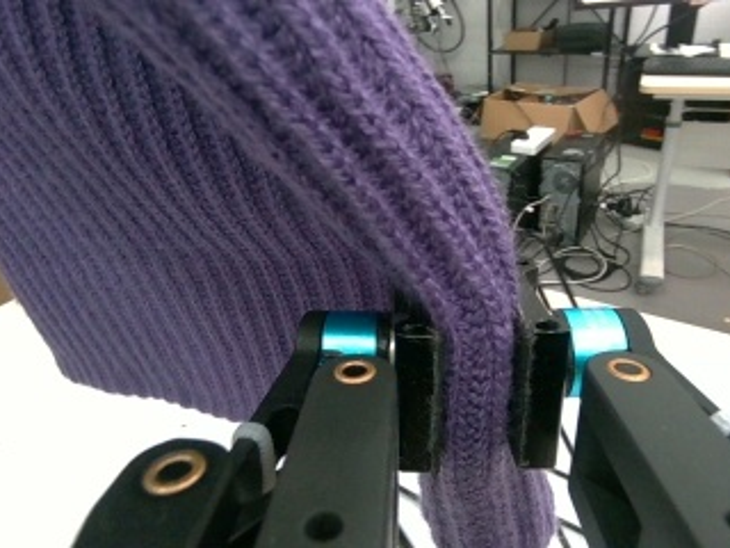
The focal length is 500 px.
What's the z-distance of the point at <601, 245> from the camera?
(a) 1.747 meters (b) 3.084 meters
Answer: a
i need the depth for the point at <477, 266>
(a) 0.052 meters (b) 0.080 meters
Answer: b
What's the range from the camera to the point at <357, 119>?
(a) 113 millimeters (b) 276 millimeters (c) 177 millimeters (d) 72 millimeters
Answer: d
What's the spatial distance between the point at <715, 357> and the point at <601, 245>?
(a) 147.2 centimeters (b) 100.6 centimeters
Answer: a
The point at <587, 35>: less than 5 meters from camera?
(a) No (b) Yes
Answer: b
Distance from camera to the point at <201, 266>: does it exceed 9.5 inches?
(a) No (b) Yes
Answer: a
